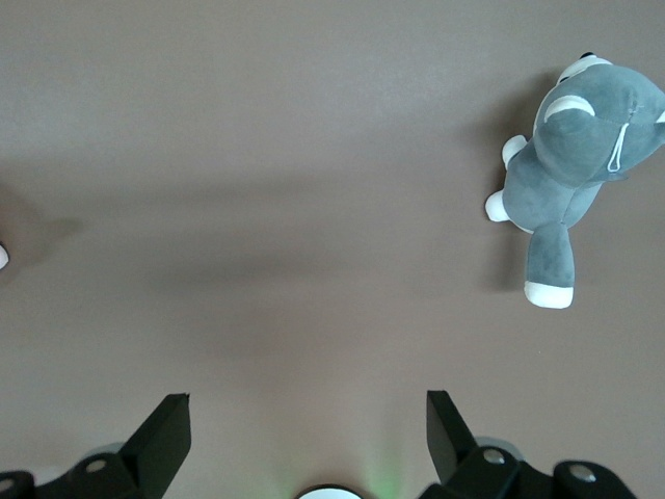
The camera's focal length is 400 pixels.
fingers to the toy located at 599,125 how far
370 mm
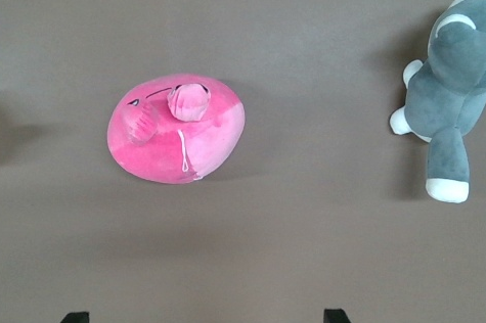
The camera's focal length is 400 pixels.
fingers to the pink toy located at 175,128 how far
336 mm
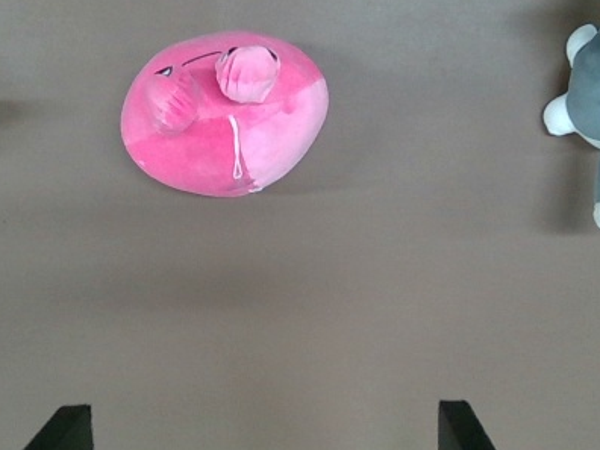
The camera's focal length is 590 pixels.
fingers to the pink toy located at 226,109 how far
332 mm
